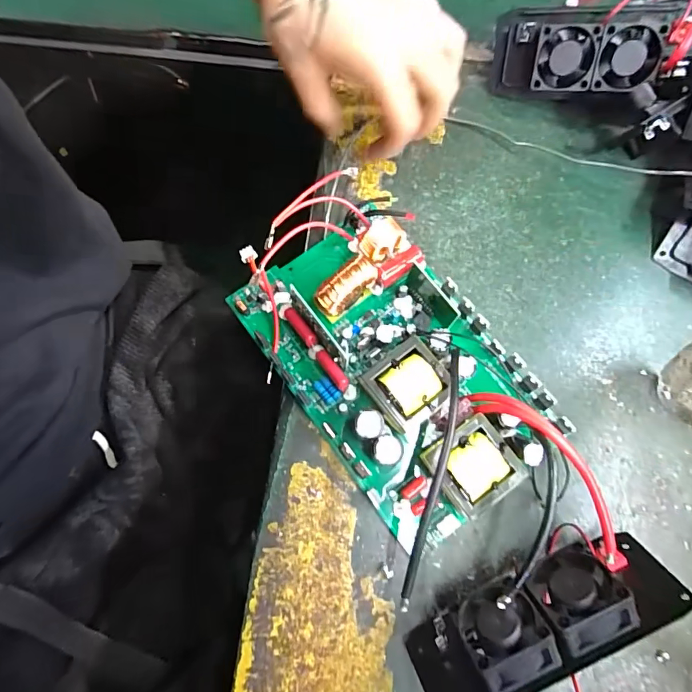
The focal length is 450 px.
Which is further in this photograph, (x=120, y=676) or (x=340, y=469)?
(x=120, y=676)

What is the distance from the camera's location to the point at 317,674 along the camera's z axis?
25.7 cm

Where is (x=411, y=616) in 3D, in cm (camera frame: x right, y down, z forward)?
(3.9, 16.1, 26.6)

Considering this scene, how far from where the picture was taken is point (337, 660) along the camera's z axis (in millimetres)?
259

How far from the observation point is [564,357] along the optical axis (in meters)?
0.31

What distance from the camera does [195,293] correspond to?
41.5cm

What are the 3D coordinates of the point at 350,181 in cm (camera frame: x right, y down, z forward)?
(0.3, -12.4, 33.8)

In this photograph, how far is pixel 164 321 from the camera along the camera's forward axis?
386 millimetres

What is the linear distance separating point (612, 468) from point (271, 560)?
22.2 cm

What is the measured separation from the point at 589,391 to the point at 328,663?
0.23 m

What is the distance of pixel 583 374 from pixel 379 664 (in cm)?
22.2

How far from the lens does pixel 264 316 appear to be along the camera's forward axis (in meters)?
0.31

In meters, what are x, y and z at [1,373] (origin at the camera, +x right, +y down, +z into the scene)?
(-0.225, 0.018, 0.293)

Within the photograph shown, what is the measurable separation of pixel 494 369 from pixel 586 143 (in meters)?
0.20

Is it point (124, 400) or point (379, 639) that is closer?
point (379, 639)

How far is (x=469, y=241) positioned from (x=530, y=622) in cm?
23.9

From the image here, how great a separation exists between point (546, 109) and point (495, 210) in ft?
0.33

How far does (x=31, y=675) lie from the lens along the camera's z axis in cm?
35.1

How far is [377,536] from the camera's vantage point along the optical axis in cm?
27.7

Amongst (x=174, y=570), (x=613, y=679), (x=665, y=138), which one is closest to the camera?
(x=613, y=679)

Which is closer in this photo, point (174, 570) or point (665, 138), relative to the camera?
point (665, 138)

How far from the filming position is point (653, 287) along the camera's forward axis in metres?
0.32

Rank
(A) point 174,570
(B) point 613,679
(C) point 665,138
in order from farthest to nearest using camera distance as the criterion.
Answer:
(A) point 174,570 > (C) point 665,138 > (B) point 613,679
